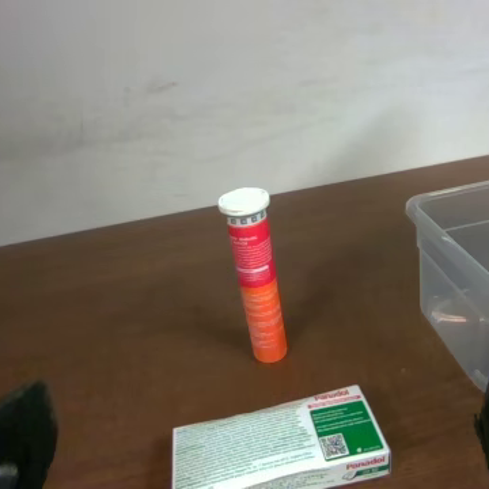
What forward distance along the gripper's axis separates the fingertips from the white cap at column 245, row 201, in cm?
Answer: Roughly 19.8cm ahead of the tips.
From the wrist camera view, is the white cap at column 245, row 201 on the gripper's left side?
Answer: yes
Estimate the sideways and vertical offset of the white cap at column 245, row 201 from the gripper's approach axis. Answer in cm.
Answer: Shift 1.7cm left and 2.8cm down.
